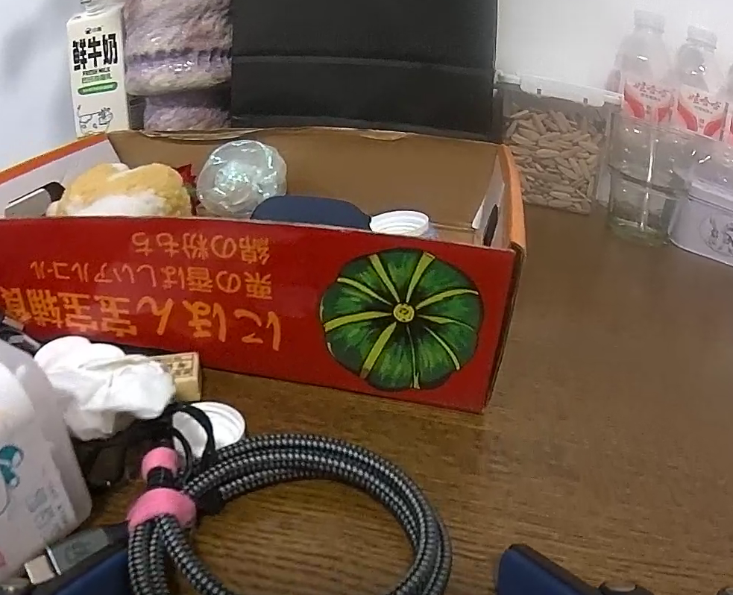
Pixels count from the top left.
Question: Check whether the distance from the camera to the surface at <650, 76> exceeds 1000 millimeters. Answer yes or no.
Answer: no

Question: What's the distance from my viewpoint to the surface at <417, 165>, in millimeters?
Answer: approximately 405 millimeters

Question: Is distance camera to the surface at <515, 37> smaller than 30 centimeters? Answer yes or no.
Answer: no

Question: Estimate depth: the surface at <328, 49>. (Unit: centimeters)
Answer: approximately 50.3 centimeters

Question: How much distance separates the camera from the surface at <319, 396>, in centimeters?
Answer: approximately 22.3 centimeters

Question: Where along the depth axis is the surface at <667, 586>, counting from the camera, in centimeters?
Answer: approximately 14.3 centimeters

